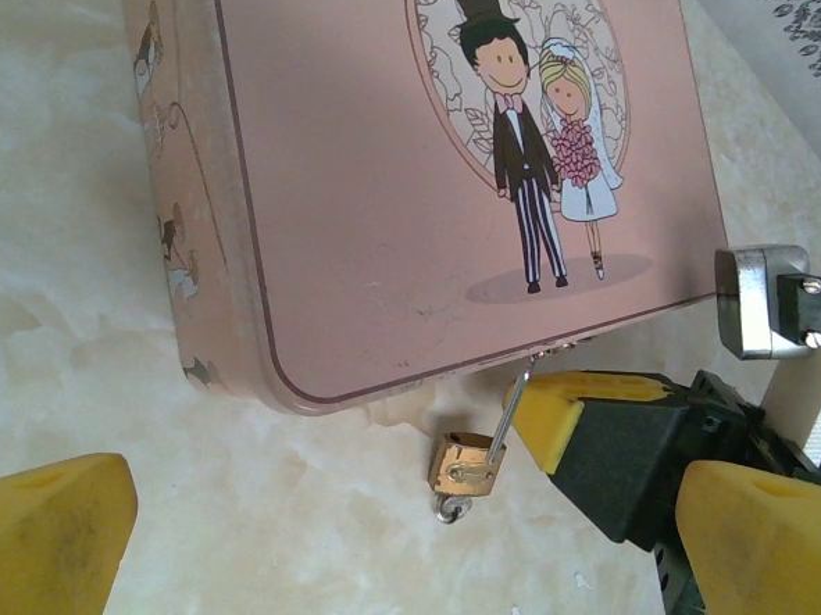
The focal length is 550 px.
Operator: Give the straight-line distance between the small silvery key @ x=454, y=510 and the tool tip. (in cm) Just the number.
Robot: 17.6
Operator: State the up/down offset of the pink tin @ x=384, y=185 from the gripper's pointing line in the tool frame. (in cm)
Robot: up 3.1
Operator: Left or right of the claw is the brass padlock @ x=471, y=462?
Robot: right
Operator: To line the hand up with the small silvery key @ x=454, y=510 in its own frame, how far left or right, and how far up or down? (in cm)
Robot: right 2.3, then down 13.3
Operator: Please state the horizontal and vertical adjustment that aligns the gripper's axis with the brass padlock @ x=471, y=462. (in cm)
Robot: right 2.9, then down 10.6
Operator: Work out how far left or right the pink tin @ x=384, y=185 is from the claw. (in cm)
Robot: left 0.6
